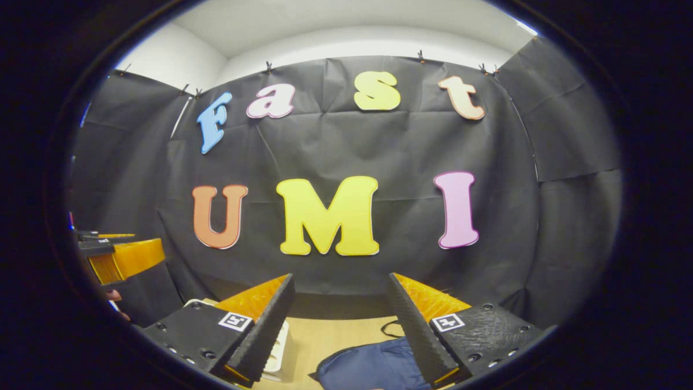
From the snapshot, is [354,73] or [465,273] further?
[354,73]

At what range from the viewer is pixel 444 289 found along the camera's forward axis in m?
0.620

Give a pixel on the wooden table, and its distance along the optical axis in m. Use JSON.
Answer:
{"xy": [325, 337], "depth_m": 0.550}

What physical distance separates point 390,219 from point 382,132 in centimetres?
37.1

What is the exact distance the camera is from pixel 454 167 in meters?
0.670

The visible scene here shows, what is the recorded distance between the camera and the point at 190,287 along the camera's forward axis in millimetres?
602

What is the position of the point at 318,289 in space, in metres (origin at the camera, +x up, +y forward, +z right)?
(-0.396, 0.632, -0.103)

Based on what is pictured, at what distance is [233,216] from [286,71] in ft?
2.750

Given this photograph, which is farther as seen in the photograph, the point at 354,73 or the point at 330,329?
the point at 354,73

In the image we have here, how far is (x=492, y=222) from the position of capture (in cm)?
63.0

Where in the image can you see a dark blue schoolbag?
(372,369)

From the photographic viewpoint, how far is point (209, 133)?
29.60 inches

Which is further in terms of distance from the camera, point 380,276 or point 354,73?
point 354,73

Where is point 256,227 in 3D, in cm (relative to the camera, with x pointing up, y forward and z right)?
(-14.0, 68.0, -35.1)

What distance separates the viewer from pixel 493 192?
2.118 feet

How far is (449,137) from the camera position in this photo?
67.9 cm

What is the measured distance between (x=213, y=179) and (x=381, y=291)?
0.899m

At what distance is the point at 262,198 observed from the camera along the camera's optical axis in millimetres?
694

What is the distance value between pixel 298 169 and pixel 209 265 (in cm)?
65.1
